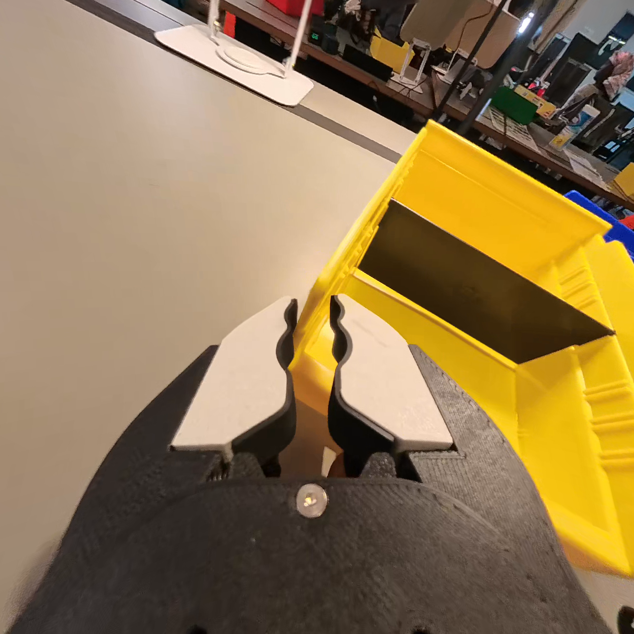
From the camera, how far is the spot at (189, 460) (cm)? Tell me briefly.
The scene depth at the spot at (189, 460) is 6 centimetres.
How far from the camera would you say the spot at (624, 384) is (cm)? Use a full sentence.
Seen from the camera, the spot at (624, 384) lies at a depth of 17 centimetres.
depth check: the spot at (218, 610) vs the spot at (98, 370), which is farther
Use a full sentence.
Of the spot at (218, 610) and the spot at (98, 370), the more remote from the camera is the spot at (98, 370).
Which is at a greater distance from the camera, the spot at (202, 200) or the spot at (96, 344)? Use a full sentence.
From the camera's viewpoint, the farther of the spot at (202, 200) and the spot at (96, 344) is the spot at (202, 200).
